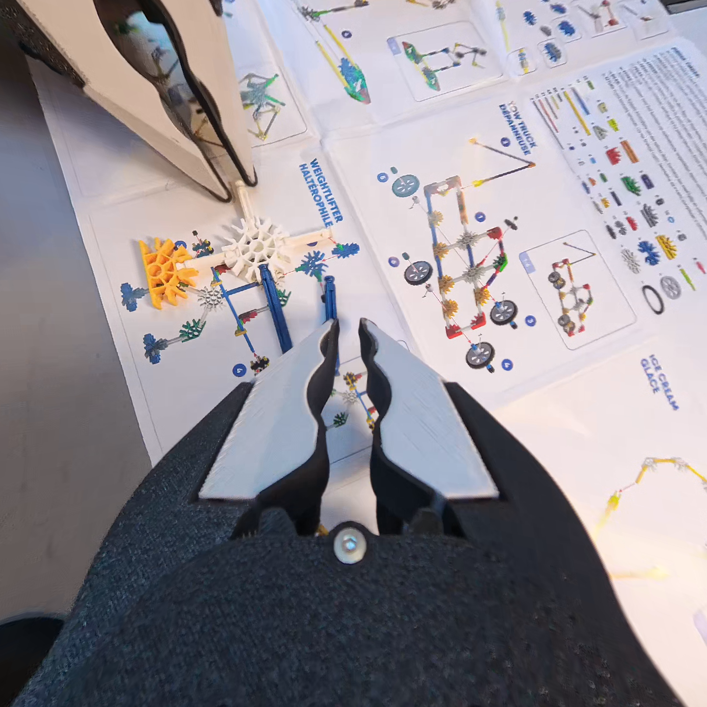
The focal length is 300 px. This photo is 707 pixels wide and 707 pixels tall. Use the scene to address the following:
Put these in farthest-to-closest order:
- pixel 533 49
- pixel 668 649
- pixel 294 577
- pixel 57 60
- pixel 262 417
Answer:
pixel 533 49, pixel 668 649, pixel 57 60, pixel 262 417, pixel 294 577

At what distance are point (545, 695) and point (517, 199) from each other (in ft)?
0.728

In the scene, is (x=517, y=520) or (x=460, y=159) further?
(x=460, y=159)

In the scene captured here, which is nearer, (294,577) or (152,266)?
(294,577)

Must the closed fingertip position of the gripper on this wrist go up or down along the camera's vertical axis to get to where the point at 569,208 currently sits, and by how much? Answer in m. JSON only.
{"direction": "up", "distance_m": 0.078}

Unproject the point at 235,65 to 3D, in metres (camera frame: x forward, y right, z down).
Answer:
(0.187, -0.075, -0.182)

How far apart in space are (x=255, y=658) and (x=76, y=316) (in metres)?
0.180

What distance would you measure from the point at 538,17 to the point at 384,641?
0.359m

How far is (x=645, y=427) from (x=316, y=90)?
0.283m

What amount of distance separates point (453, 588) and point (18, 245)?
0.780ft

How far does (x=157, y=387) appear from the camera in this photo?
0.489 feet

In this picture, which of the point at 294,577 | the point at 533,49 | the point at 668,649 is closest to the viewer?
the point at 294,577

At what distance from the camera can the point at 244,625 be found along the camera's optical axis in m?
0.043

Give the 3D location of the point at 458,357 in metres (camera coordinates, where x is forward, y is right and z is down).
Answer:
(0.166, 0.059, 0.002)

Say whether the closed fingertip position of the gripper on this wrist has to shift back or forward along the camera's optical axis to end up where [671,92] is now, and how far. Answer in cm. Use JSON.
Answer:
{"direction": "forward", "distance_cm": 6.0}

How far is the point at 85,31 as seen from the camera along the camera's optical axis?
0.371ft

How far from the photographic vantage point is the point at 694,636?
0.145 metres

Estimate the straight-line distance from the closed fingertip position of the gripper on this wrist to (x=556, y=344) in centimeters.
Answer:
12.0

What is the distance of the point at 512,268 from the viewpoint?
18.0 cm

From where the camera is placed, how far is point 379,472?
0.243ft

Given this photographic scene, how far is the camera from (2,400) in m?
0.141

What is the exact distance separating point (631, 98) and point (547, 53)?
6.8 centimetres

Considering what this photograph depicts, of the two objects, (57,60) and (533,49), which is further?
(533,49)

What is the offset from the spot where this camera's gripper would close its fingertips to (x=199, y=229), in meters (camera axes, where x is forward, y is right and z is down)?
(0.013, -0.087, -0.055)

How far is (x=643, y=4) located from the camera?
0.228 metres

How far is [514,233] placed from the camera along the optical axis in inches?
7.24

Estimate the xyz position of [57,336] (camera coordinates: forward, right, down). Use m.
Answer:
(0.148, -0.148, -0.009)
